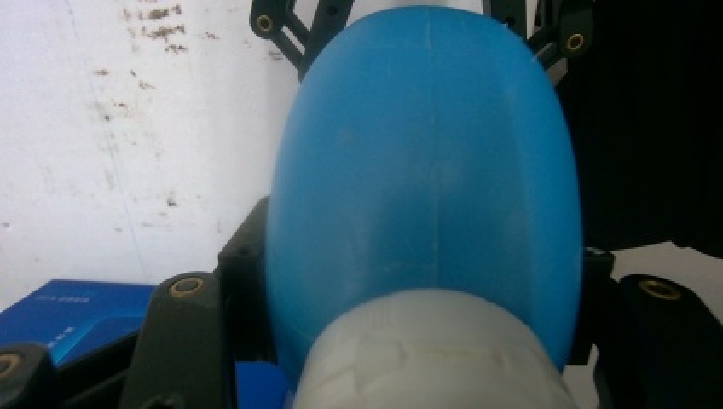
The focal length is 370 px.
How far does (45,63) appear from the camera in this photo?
10.15 inches

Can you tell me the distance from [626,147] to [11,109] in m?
0.53

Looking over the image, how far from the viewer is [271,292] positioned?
0.08 meters

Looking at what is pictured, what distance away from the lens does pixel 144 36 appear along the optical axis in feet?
0.81

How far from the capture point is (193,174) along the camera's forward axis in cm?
28.3

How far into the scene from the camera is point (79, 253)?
0.32m

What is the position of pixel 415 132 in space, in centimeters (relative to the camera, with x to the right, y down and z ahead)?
(1.0, -1.3, 6.8)

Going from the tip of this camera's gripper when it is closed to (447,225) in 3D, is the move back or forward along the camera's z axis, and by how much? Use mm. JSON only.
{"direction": "back", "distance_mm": 47}

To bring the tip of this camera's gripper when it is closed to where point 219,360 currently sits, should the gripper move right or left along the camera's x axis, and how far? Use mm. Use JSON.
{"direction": "left", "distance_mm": 31}

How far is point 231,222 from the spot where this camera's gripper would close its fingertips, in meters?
0.22

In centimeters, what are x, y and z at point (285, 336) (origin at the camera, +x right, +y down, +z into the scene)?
(-1.5, 2.6, 7.4)

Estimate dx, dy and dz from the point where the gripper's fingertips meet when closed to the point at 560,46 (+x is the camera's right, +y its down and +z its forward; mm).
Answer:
(53, -57, 3)

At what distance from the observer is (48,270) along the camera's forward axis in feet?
1.08

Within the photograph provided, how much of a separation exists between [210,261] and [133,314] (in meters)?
0.07

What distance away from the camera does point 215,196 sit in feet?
0.95

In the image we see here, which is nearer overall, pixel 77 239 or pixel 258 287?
pixel 258 287

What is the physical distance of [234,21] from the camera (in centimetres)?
23.9

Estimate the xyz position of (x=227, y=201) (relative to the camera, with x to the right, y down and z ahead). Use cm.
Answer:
(-10.5, -0.2, 29.0)

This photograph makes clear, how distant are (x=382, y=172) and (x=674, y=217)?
447 millimetres

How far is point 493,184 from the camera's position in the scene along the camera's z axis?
0.220ft

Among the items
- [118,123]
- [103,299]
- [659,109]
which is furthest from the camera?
[659,109]

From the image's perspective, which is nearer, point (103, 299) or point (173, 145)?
point (173, 145)

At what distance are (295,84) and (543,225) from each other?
217 millimetres

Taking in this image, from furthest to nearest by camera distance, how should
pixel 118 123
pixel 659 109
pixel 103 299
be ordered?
pixel 659 109, pixel 103 299, pixel 118 123

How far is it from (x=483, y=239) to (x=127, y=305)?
325 mm

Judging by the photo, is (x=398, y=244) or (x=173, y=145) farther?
(x=173, y=145)
